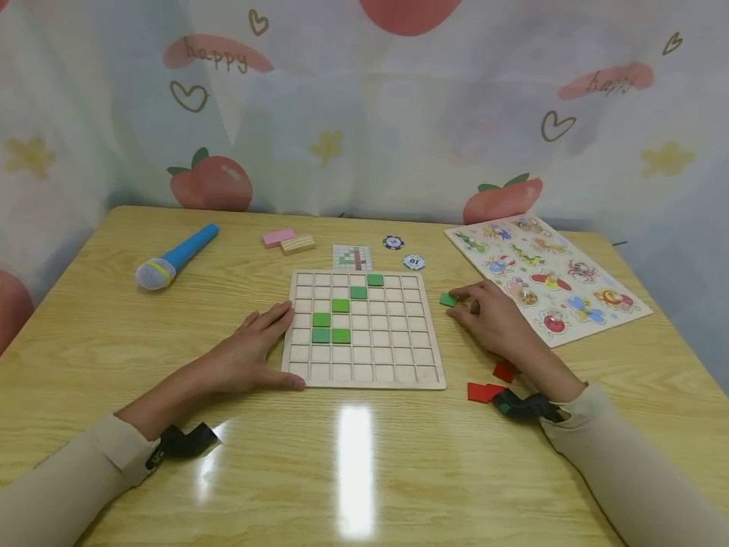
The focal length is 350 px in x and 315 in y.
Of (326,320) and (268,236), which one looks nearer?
(326,320)

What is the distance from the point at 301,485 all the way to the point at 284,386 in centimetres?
11.9

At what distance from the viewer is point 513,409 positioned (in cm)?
45.7

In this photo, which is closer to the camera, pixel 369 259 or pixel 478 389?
pixel 478 389

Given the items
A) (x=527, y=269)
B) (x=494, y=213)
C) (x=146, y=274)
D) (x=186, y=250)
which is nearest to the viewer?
(x=146, y=274)

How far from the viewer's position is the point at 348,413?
44.4cm

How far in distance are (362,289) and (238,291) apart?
0.666 feet

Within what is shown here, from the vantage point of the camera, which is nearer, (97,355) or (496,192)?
(97,355)

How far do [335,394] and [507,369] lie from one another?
24.9cm

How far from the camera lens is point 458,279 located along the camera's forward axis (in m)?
0.636

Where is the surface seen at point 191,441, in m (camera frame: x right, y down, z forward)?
(-0.190, 0.205, 0.372)

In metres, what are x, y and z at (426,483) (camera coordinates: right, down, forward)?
(0.068, 0.261, 0.405)

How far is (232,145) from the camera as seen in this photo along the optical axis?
60.3cm

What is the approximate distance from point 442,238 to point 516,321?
10.15 inches

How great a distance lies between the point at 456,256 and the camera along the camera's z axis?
669 mm

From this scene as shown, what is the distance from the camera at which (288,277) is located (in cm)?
58.5

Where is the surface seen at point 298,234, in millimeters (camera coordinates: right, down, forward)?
(-123, -82, 653)

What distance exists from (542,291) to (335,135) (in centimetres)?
45.4

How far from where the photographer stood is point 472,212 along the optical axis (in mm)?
751

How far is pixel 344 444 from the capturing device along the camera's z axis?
41.9 centimetres

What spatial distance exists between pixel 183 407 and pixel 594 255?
74.8cm

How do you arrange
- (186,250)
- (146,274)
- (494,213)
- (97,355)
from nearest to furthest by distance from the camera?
(97,355) → (146,274) → (186,250) → (494,213)

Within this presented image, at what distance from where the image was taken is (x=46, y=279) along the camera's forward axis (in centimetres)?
52.7
